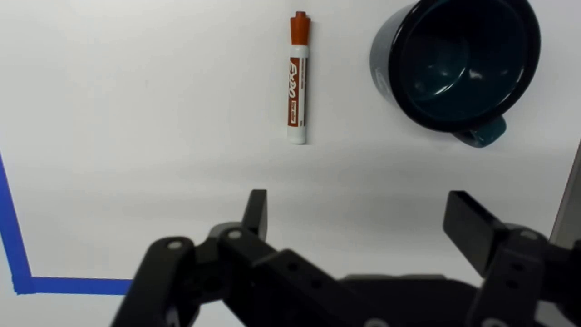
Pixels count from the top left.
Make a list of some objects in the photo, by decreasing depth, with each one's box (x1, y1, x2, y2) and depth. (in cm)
dark teal mug: [369, 0, 541, 148]; 30.5 cm
orange dry-erase marker: [287, 11, 310, 144]; 29.6 cm

